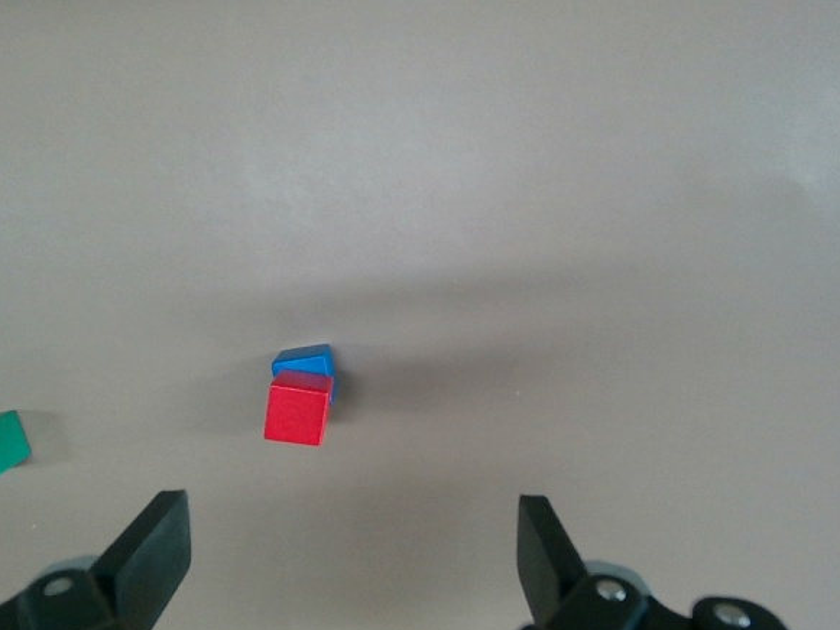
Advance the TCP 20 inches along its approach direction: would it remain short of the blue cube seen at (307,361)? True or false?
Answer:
False.
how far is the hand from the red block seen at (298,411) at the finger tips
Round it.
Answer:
Around 0.31 metres, I'd say.
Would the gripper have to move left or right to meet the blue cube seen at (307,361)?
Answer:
Confirmed: left.
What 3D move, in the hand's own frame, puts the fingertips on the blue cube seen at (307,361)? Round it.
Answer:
Move the gripper 0.07 metres left, 0.04 metres down and 0.35 metres forward.
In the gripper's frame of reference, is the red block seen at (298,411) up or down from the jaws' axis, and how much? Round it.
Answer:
The up/down move of the end effector in its own frame that lines it up with the red block seen at (298,411) is 0.07 metres down.
